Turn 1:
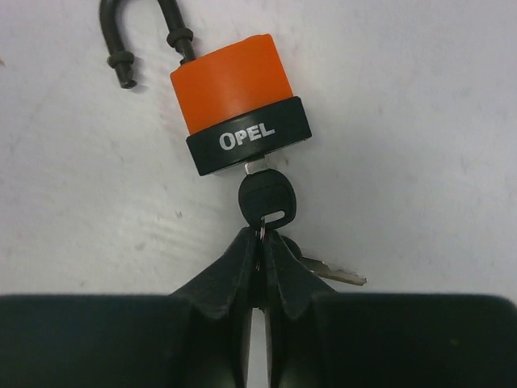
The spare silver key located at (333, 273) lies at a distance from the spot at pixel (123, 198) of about 10.0cm.
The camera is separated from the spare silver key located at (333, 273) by 15.9cm.
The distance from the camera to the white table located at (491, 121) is 14.8cm.
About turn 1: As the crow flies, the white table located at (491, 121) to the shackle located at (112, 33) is 16.1cm.
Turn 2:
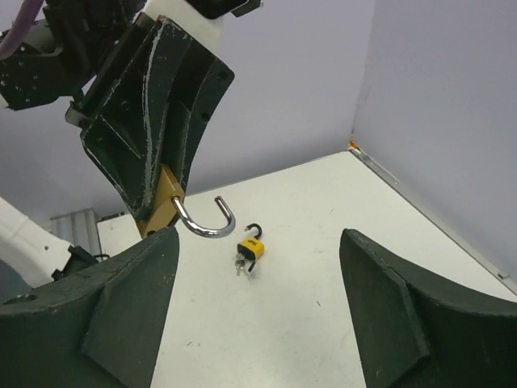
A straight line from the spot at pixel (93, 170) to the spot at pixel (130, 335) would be 76.2cm long.
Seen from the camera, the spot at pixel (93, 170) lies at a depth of 77.9cm.
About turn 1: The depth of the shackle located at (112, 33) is 13.8cm.
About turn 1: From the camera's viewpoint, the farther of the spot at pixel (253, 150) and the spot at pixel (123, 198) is the spot at pixel (123, 198).
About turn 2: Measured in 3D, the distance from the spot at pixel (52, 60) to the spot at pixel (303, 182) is 70.2cm.
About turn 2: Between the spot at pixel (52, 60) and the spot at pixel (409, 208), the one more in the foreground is the spot at pixel (52, 60).
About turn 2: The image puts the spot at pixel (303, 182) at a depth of 91.7cm.
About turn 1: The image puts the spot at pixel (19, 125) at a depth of 15.2cm.
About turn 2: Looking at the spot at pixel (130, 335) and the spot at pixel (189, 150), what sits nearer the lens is the spot at pixel (130, 335).
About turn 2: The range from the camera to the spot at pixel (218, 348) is 58.4cm.
